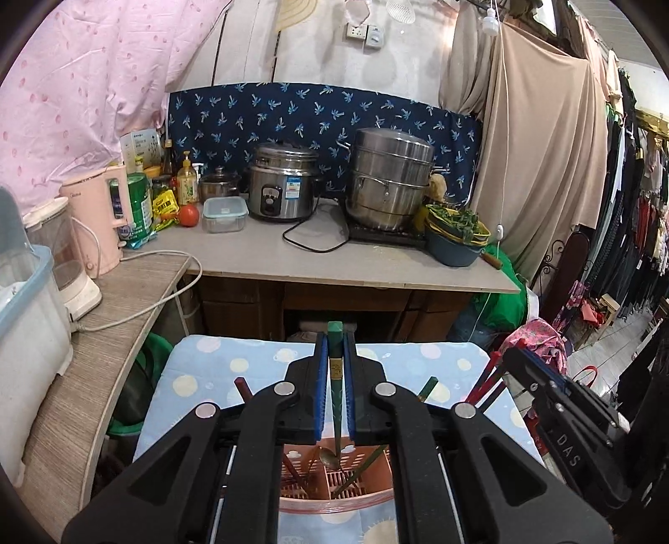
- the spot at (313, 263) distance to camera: 685 millimeters
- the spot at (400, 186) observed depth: 732 millimeters
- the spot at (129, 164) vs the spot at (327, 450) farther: The spot at (129, 164)
